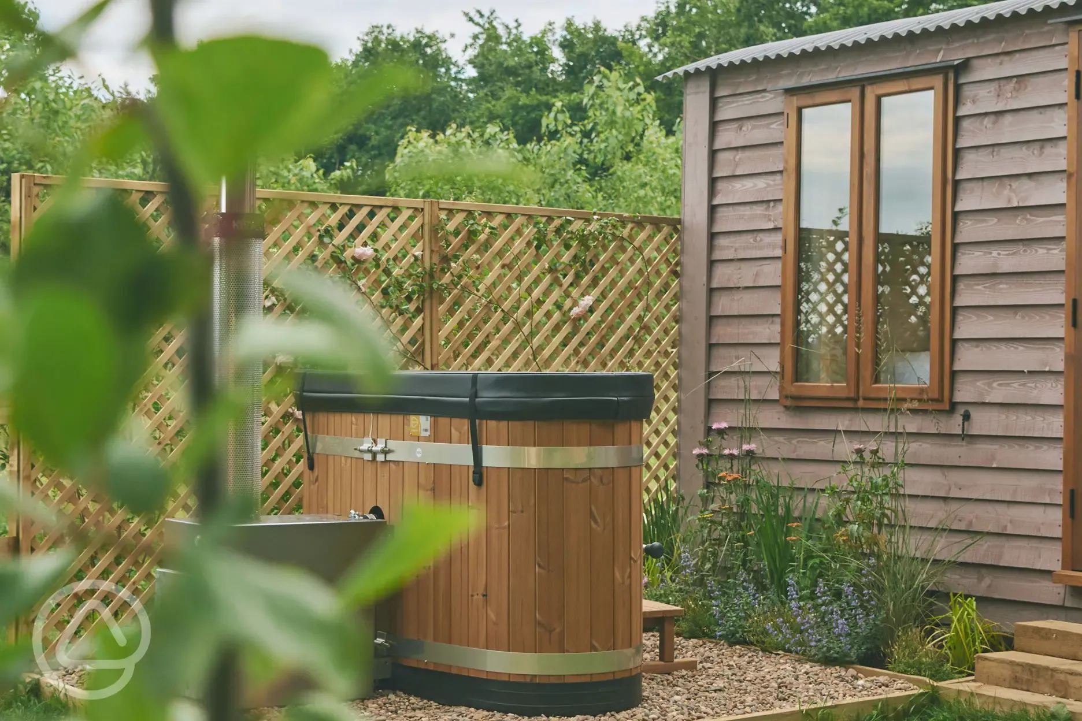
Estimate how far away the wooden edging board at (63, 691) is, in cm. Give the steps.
Opposite edges: (38, 684), (86, 701)
Physical size ≈ 17.4 cm
Size in pixels = √((86 − 38)² + (701 − 684)²) = 51 px
Focal length ≈ 1300 px
Distance from the camera = focal length × physical size ÷ size in pixels = 1300 × 17.4 ÷ 51 = 443.5 cm
